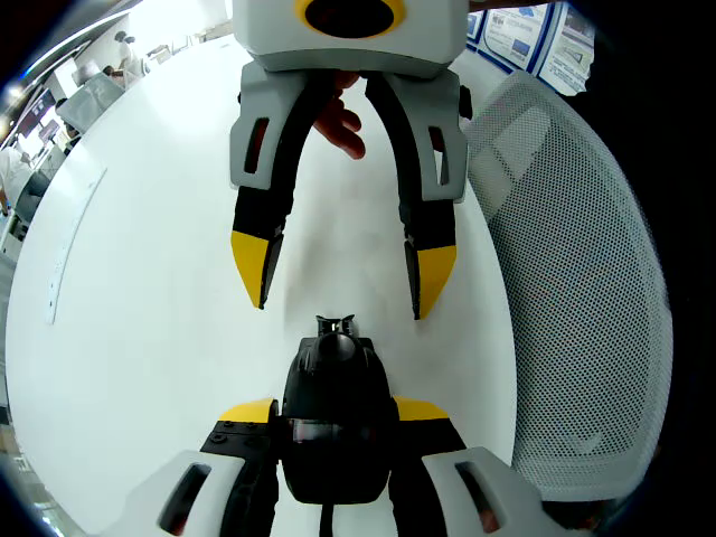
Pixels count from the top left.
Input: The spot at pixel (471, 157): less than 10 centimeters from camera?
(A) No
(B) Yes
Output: A
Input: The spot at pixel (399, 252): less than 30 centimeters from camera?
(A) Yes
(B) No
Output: A
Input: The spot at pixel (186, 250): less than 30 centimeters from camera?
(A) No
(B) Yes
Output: B
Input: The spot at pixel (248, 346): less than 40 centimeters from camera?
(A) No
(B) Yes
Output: B
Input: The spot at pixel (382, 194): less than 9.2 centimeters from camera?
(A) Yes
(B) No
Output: B
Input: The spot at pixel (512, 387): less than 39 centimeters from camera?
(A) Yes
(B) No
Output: A
